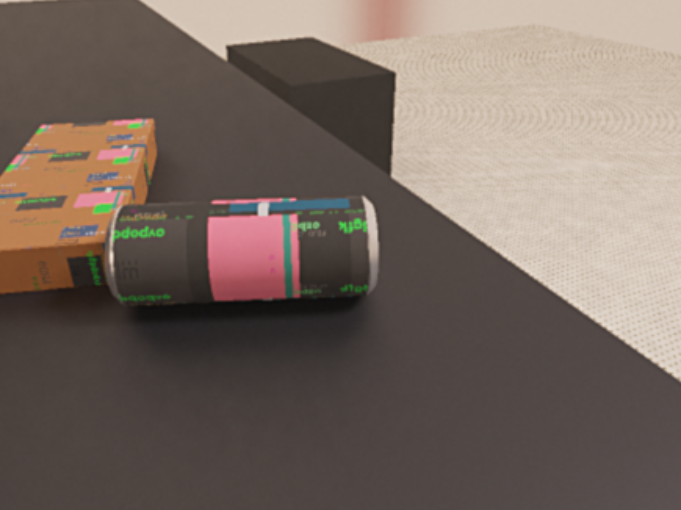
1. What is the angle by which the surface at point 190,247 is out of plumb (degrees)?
35
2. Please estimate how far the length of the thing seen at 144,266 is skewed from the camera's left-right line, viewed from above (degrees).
5
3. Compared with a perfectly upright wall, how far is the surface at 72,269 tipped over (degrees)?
0
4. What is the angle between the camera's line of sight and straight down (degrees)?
59
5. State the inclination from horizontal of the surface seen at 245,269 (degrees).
81
